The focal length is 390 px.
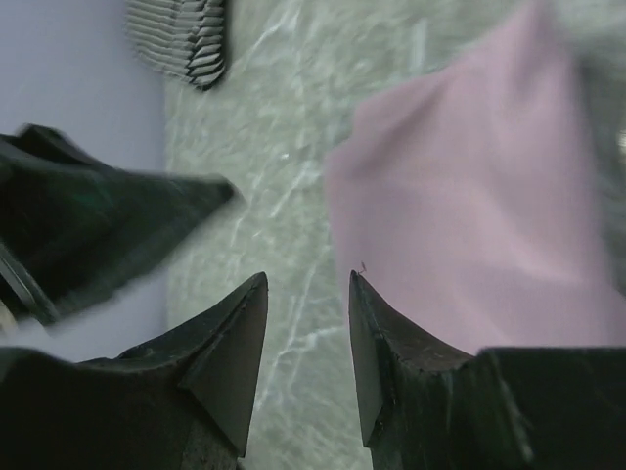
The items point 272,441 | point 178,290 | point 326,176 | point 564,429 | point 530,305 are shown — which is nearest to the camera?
point 564,429

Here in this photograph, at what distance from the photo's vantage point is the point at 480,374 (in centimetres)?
3.3

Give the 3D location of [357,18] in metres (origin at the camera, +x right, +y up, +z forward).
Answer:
(0.028, 0.162, 0.288)

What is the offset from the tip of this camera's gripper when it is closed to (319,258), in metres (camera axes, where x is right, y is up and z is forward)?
(0.004, -0.004, 0.203)

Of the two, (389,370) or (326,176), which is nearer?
(389,370)

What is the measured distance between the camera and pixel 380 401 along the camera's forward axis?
6.7cm

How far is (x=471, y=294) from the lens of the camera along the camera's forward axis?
247mm

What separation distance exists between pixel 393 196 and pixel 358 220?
4.1cm

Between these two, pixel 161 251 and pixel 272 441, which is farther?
pixel 272 441

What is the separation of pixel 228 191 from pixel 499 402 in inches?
6.78

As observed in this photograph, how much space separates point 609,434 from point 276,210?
37.5cm

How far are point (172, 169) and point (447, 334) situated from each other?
1.619 ft

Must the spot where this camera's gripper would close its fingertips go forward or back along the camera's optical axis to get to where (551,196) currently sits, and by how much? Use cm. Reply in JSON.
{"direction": "forward", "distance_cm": 5.3}

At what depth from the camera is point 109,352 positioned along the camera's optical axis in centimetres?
70.2

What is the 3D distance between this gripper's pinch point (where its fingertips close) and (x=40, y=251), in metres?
0.116

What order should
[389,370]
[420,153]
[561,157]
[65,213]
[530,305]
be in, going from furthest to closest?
1. [420,153]
2. [530,305]
3. [561,157]
4. [65,213]
5. [389,370]

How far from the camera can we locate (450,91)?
23.8cm

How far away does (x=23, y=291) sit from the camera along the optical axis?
0.511ft

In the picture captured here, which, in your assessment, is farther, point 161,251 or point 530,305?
point 530,305

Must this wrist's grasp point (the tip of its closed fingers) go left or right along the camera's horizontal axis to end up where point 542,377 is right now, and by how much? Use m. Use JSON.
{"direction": "right", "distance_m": 0.024}

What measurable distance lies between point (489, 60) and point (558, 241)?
109 mm

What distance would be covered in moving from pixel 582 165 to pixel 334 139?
183 millimetres

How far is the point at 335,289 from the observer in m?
0.340

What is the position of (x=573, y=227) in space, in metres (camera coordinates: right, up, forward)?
(0.131, 0.003, 0.198)

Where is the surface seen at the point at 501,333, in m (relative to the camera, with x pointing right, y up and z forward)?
(0.110, -0.061, 0.234)

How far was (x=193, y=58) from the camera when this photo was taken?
430 mm

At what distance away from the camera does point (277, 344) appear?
1.384ft
